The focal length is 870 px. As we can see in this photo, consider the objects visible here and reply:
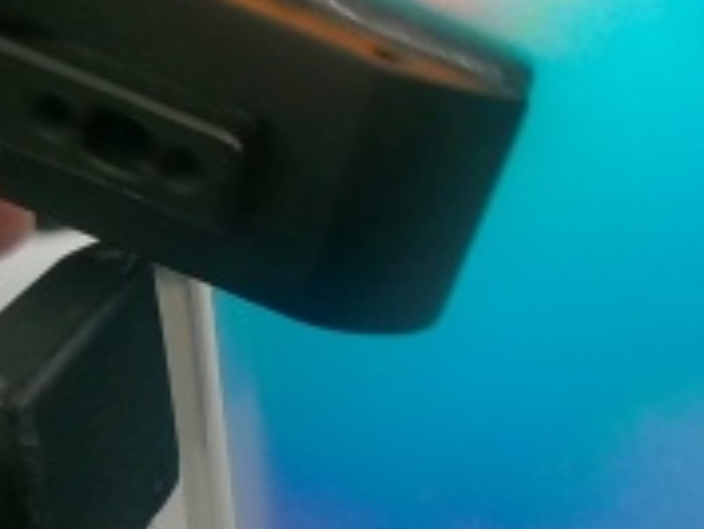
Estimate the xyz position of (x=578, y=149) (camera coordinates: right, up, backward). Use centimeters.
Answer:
(1.7, 0.9, -6.4)

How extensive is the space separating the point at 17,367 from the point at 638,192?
52 mm

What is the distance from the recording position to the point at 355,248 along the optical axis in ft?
0.221

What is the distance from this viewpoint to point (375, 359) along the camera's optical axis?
0.073 meters

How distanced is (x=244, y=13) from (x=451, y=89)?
16mm

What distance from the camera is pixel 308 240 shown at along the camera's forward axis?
6.7cm

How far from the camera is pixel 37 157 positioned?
0.070m

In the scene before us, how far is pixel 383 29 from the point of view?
0.209 feet

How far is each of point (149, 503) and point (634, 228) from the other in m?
0.057

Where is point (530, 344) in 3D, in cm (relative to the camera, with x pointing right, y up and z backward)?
(1.5, -0.7, -7.0)

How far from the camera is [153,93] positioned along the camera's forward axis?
0.066 m

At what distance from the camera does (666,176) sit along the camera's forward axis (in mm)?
64

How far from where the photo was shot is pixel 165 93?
0.067 metres

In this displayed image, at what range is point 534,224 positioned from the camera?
66mm

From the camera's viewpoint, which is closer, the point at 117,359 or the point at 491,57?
the point at 491,57

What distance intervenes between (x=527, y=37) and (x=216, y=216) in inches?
1.06

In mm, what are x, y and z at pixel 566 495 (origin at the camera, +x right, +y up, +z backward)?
(20, -21, -77)

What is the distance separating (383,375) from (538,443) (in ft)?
0.050
